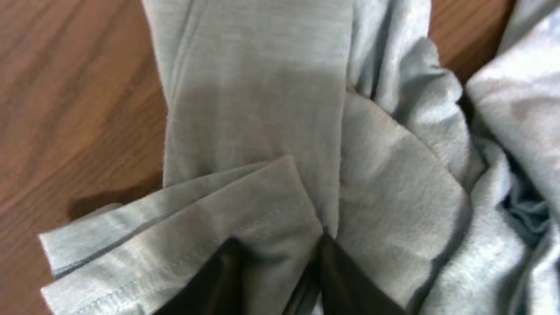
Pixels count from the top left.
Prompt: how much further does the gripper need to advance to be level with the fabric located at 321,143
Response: Approx. 2.2 cm.

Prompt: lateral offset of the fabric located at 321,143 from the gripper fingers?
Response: Something like 1.6 cm to the right.

